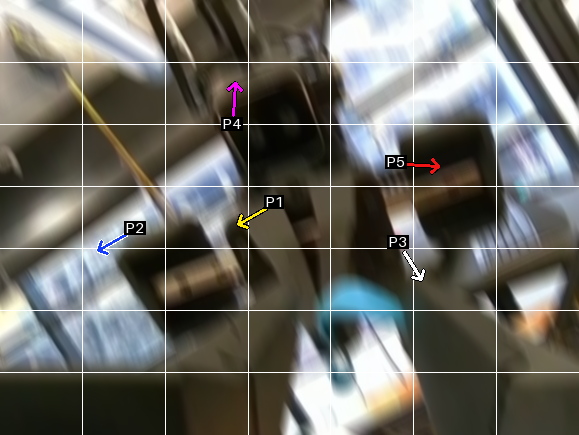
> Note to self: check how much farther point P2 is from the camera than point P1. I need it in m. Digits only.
3.401
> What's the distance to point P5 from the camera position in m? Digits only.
0.183
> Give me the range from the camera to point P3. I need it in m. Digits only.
0.097
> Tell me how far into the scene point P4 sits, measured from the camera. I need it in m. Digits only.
0.190
